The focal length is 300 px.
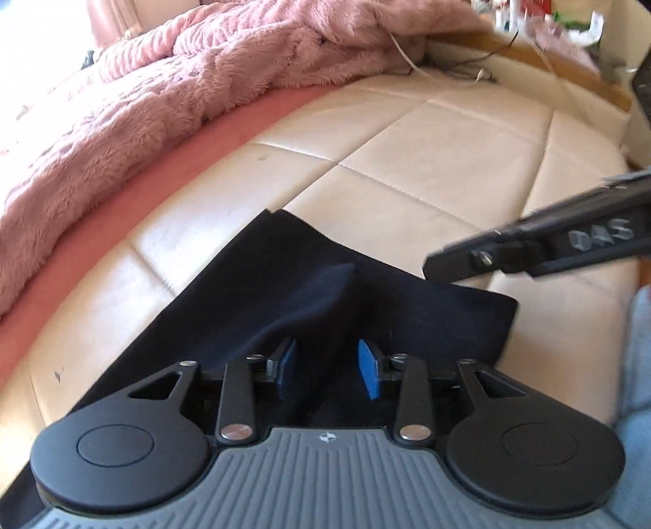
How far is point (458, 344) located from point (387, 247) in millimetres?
98

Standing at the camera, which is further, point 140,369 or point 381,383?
point 140,369

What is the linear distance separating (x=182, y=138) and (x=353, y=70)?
302 millimetres

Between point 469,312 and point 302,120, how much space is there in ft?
1.069

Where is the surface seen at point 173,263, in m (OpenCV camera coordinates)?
(-0.138, -0.007, 0.252)

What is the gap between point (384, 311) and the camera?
0.177m

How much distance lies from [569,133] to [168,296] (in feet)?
1.798

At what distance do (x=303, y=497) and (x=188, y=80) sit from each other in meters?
0.494

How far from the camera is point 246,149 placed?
0.346 meters

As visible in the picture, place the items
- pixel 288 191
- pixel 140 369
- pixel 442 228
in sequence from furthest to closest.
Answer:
1. pixel 288 191
2. pixel 442 228
3. pixel 140 369

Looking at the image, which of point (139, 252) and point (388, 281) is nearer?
point (388, 281)

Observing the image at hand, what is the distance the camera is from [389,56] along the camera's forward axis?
43.0 centimetres

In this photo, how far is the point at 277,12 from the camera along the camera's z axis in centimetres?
40.4

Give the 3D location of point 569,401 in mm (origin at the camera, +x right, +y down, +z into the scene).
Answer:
(156, 83, 135)

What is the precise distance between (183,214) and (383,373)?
27.3cm

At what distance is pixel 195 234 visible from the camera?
0.885ft

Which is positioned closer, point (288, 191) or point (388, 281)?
point (388, 281)

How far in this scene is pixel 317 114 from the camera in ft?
1.228

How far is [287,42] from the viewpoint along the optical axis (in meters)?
0.396

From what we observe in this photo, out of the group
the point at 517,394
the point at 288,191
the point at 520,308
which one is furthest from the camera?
the point at 288,191

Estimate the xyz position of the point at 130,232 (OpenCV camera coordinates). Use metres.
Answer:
(-0.221, -0.043, 0.293)

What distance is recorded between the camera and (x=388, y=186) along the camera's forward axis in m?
0.269

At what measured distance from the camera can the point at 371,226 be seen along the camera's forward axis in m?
0.244
